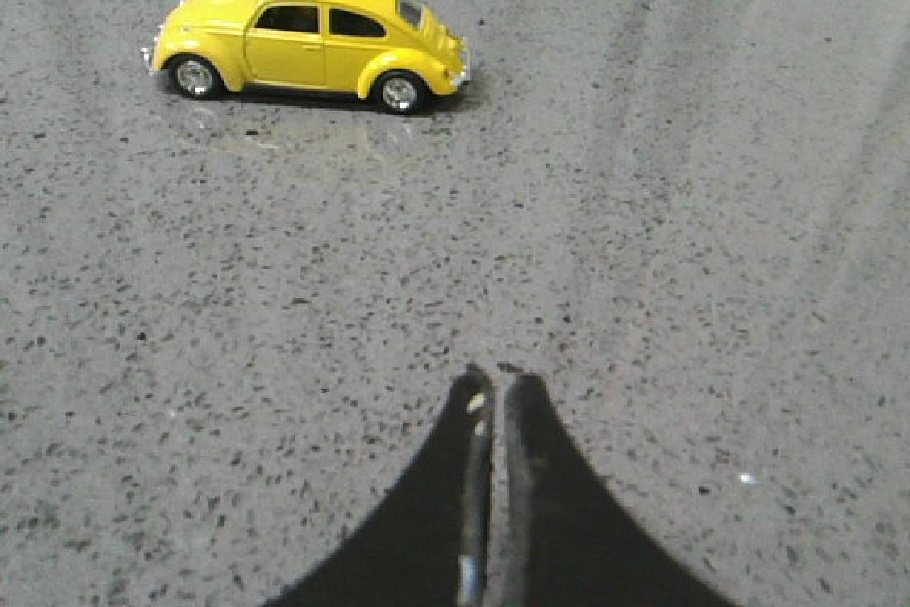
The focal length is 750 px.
Is the yellow beetle located at (311, 34) right of the gripper or left of it? -> left
Give me the range from the camera to the yellow beetle located at (311, 34). Roughly is fine. -> ~10 inches
